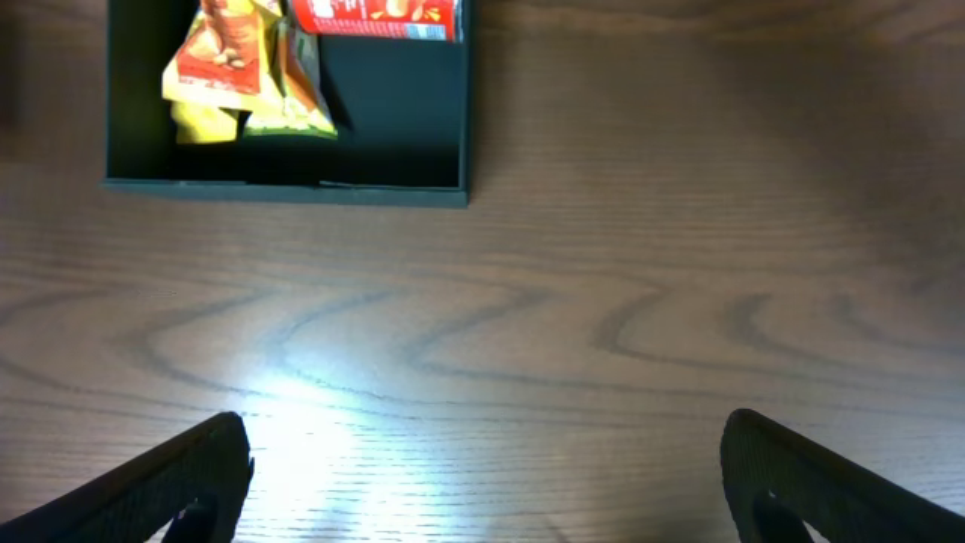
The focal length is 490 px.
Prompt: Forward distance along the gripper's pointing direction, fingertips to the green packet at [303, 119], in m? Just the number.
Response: 0.248

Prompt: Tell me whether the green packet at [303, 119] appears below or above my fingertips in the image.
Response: above

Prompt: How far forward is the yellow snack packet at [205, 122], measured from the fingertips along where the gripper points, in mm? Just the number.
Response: 239

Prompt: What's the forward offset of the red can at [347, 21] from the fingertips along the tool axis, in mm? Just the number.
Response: 253

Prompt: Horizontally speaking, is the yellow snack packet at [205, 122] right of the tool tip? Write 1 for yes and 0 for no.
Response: 0

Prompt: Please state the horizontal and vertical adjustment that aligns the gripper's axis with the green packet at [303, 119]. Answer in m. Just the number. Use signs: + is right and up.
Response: -0.112, 0.029

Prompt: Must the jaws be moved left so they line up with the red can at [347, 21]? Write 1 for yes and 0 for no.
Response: 1

